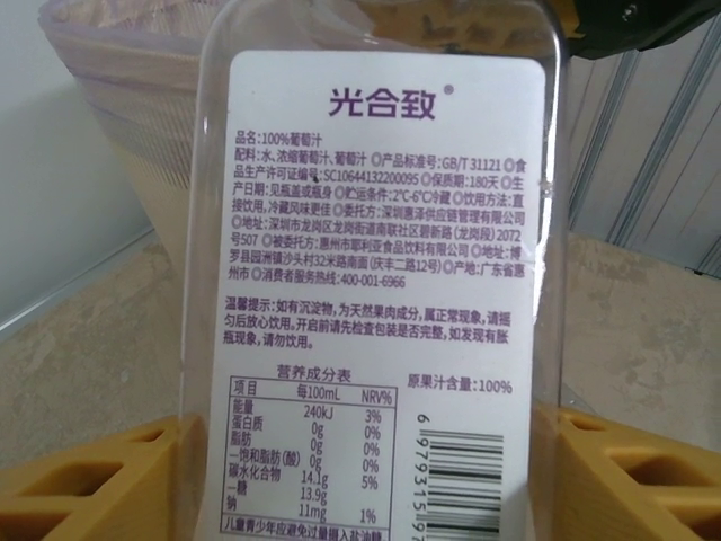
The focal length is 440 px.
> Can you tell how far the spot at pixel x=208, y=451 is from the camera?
8.1 cm
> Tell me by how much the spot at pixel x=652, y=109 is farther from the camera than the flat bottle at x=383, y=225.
44.1 cm
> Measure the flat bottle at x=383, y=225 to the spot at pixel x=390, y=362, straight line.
2.5 cm
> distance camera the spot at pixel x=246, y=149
8.4 cm
